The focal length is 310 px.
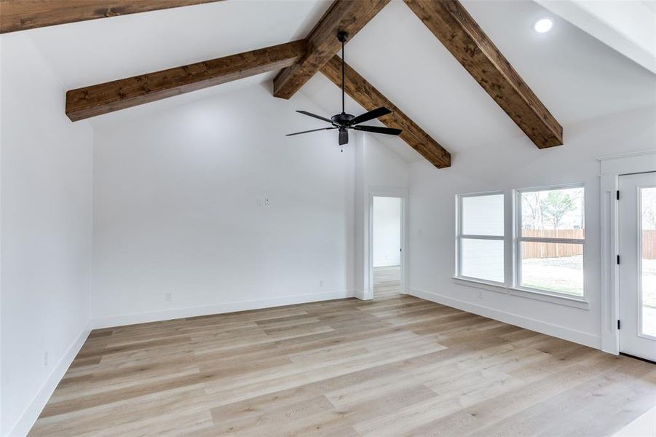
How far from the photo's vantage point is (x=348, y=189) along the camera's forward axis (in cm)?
617

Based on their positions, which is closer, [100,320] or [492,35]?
[492,35]

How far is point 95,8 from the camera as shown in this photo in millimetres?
1833

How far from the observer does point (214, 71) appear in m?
3.68

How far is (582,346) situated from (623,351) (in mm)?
366

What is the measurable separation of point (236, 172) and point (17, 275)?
3.35 metres

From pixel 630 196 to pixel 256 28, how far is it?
179 inches

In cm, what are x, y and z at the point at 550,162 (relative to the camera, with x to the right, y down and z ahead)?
(298, -75, 415)

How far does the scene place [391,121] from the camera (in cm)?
525

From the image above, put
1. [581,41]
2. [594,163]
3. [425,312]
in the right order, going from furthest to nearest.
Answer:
[425,312] → [594,163] → [581,41]

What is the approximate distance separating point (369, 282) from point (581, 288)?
3.21 metres

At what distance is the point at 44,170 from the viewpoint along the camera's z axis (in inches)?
99.4

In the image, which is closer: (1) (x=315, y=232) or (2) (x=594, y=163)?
(2) (x=594, y=163)

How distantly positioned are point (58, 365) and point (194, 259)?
84.1 inches

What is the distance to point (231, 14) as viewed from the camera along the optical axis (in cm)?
293

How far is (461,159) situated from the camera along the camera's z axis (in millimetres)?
5398

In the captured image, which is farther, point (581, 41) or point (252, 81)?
point (252, 81)

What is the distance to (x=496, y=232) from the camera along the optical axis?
4953 millimetres

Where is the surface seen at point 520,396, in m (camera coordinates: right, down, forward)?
(1.67, 1.55, 2.69)

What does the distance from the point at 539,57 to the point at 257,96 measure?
161 inches

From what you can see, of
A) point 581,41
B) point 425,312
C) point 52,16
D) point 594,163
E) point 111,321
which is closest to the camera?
point 52,16

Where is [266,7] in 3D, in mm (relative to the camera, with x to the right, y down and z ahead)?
(-607, -2092, 3070)

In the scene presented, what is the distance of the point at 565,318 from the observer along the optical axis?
156 inches
